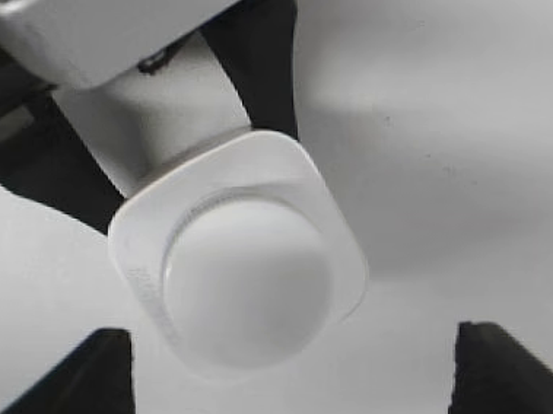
With the gripper as reference, the cap at pixel (247, 276) sits to the left.
In the gripper's forward direction, the gap from the tips to the cap at pixel (247, 276) measures 4.0cm.
